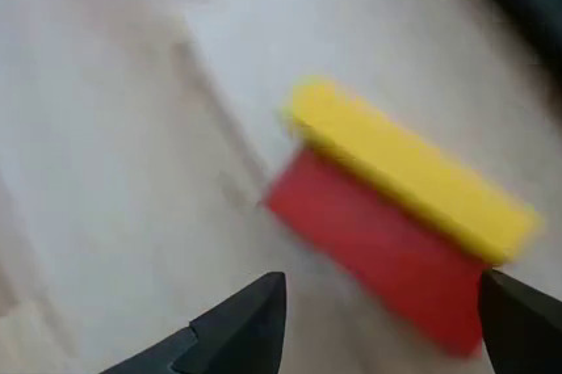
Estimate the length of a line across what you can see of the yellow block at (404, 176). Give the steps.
True size ≈ 1.8 cm
Opposite edges: (391, 197), (427, 142)
Size in pixels = √((427 - 391)² + (197 - 142)²) = 66 px
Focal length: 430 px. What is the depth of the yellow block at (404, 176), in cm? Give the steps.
Distance from the camera = focal length · true size / size in pixels = 430 · 1.8 / 66 = 11.7 cm
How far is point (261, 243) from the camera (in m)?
0.143
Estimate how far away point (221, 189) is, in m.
0.149
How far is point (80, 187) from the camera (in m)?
0.158
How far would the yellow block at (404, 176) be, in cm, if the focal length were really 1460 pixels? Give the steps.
Distance from the camera = focal length · true size / size in pixels = 1460 · 1.8 / 66 = 39.8 cm
